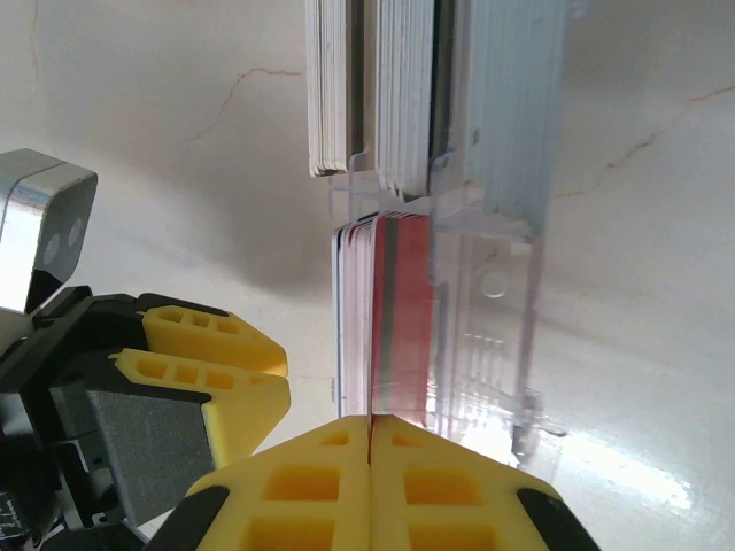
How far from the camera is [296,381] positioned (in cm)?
26.4

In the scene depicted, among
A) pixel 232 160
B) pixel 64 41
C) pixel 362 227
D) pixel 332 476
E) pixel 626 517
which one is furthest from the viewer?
pixel 64 41

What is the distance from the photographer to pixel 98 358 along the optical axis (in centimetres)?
15.5

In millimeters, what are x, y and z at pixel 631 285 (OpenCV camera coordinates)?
(96, 3, 161)

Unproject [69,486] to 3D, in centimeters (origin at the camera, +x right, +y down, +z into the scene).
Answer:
(-10.3, 7.3, 15.5)

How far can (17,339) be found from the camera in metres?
0.162

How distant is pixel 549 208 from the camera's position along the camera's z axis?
6.71 inches

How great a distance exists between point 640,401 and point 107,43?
0.358 m

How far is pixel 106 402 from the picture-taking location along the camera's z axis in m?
0.143

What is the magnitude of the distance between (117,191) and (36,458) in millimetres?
224

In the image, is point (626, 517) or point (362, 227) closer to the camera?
point (362, 227)

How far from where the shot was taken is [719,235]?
144 mm

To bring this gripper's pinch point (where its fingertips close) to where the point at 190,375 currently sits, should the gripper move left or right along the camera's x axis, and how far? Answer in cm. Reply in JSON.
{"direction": "left", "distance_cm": 6.5}

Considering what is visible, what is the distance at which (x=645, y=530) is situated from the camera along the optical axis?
177mm

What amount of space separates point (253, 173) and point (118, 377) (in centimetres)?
13.4

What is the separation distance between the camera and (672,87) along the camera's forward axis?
143mm

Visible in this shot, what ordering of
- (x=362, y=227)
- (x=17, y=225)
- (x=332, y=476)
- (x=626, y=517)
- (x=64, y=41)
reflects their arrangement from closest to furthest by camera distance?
1. (x=332, y=476)
2. (x=362, y=227)
3. (x=17, y=225)
4. (x=626, y=517)
5. (x=64, y=41)

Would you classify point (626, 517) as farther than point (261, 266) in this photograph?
No

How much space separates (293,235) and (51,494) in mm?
147

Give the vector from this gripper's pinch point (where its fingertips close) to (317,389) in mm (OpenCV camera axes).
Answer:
(-28, 31, 162)

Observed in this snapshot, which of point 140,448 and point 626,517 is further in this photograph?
point 626,517

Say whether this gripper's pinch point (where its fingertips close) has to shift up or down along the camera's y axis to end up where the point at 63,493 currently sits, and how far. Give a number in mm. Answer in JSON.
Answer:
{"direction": "down", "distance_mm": 42}

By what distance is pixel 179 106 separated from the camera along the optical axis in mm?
267

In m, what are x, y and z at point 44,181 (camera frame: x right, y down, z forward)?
(-0.099, -0.029, 0.138)

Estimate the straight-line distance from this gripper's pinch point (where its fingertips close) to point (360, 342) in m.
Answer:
0.020

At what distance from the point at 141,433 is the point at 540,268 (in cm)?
15.5

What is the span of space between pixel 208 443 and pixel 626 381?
0.155 meters
